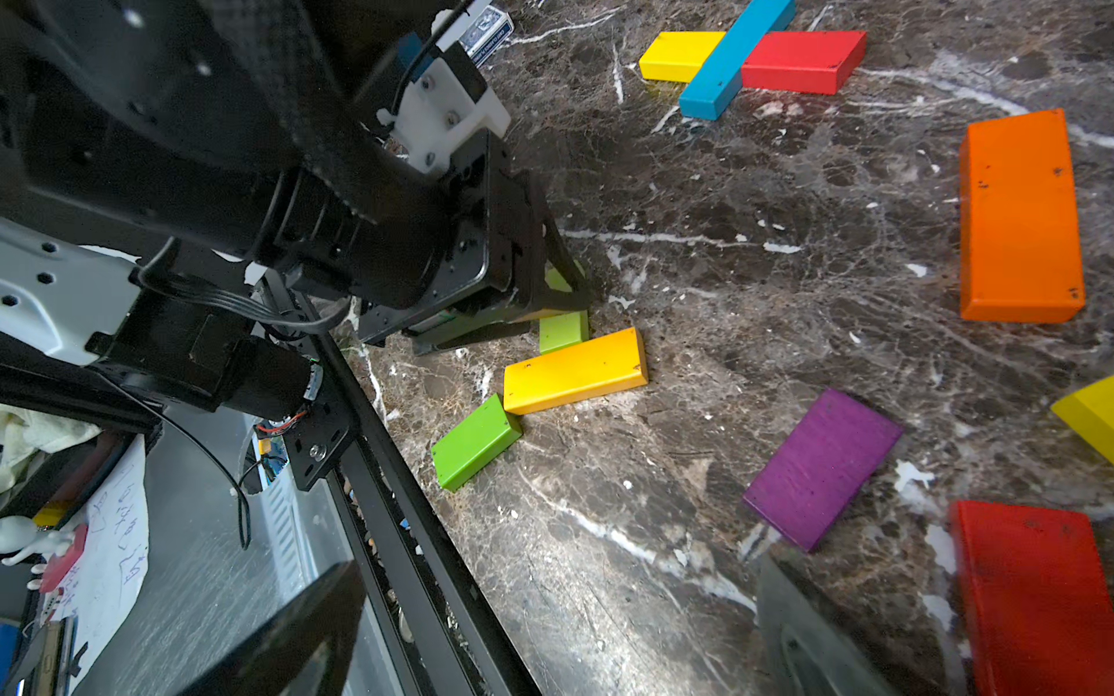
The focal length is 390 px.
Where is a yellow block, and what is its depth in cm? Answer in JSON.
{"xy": [601, 366], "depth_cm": 22.5}
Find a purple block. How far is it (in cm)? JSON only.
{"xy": [841, 441], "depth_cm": 15.7}
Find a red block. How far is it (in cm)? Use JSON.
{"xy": [798, 61], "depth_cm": 23.8}
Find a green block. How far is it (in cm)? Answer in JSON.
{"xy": [473, 443], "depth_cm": 24.9}
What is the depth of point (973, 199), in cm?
16.7
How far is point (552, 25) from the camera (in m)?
0.443
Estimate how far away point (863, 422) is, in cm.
15.5
